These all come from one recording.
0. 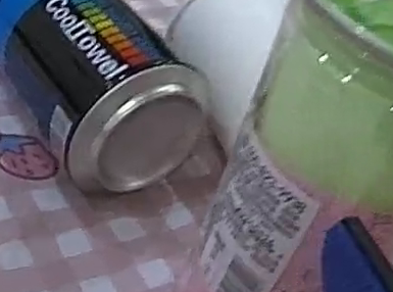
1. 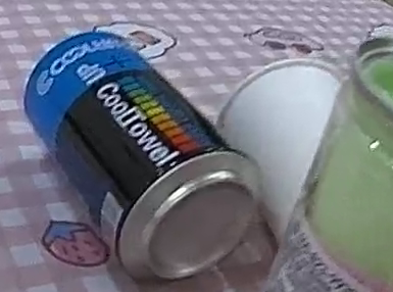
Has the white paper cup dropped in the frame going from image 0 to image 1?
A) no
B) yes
B)
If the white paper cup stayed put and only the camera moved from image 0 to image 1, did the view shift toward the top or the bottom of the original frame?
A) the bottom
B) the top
B)
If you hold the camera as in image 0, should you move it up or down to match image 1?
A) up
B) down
A)
